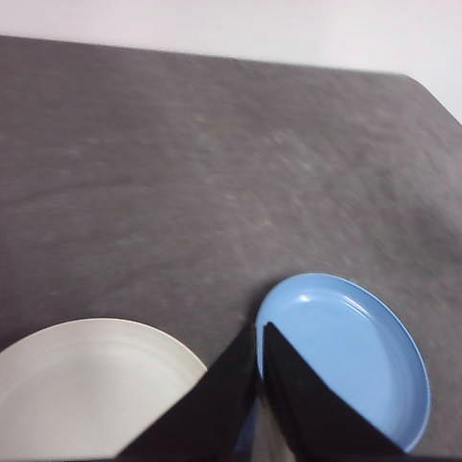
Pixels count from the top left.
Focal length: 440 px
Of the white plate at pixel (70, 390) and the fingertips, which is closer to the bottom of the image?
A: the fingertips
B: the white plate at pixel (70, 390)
B
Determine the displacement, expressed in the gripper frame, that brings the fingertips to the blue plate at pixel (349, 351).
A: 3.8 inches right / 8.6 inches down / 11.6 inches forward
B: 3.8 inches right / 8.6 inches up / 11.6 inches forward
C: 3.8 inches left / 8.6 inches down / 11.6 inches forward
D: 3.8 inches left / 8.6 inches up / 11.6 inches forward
A
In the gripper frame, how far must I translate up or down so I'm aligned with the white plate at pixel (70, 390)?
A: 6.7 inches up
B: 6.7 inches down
B
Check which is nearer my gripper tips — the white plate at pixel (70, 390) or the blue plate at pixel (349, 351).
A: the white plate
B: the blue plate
A
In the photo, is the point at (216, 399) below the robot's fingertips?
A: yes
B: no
A
